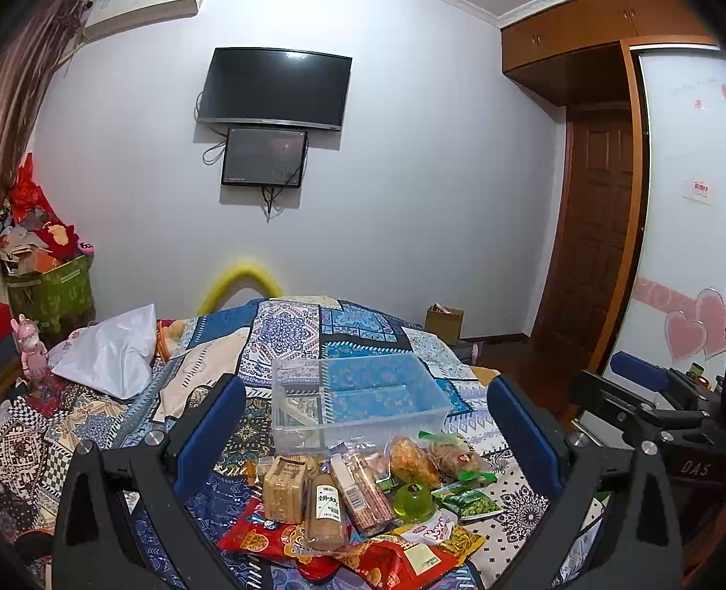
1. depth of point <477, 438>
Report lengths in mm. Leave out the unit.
410
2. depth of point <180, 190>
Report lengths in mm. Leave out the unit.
1197
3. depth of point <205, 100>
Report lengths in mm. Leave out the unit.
1021
